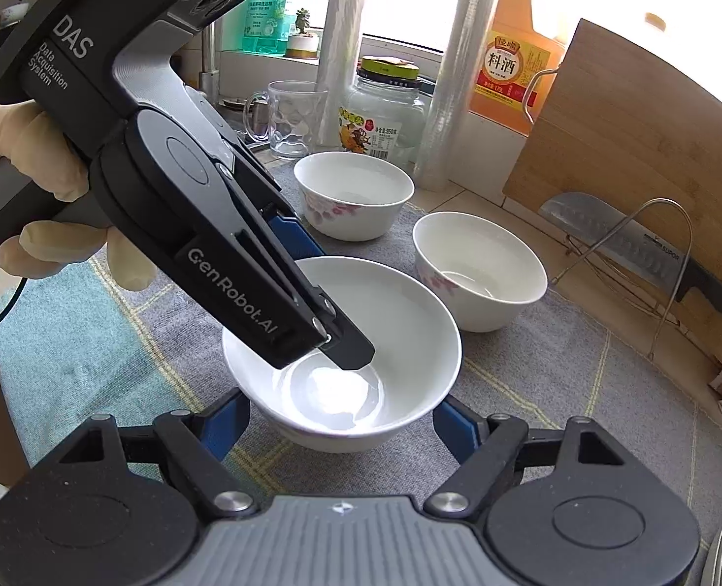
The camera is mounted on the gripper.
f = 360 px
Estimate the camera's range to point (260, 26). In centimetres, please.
57.3 centimetres

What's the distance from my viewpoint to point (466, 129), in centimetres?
44.0 centimetres

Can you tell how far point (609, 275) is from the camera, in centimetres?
35.3 centimetres

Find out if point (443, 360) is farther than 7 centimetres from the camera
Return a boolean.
True

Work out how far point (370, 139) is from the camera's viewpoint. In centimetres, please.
41.5 centimetres

